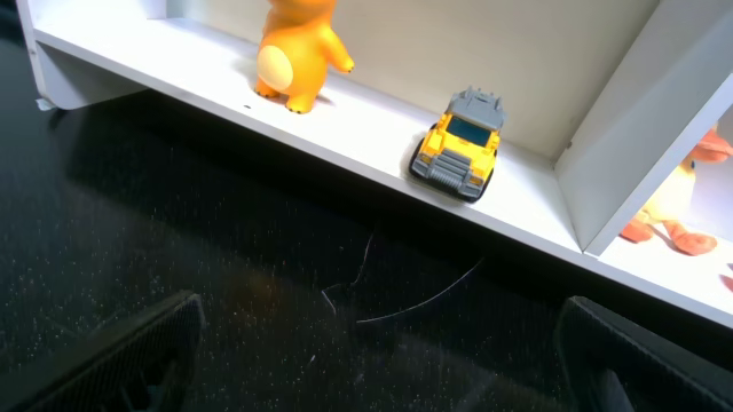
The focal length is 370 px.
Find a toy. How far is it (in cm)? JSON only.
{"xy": [301, 45], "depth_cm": 31.7}
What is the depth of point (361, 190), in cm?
45.8
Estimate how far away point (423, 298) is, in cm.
33.7
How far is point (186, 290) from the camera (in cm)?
27.3
